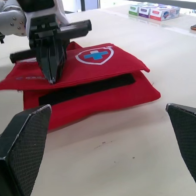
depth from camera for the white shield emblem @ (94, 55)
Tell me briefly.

About 24.5 centimeters from the camera.

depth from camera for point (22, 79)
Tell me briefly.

About 20.7 centimeters from the camera.

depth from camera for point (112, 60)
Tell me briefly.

About 22.6 centimeters from the camera.

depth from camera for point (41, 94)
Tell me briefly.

About 22.8 centimeters from the camera.

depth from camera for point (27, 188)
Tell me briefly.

About 6.6 centimeters from the camera.

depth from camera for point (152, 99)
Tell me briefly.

About 23.8 centimeters from the camera.

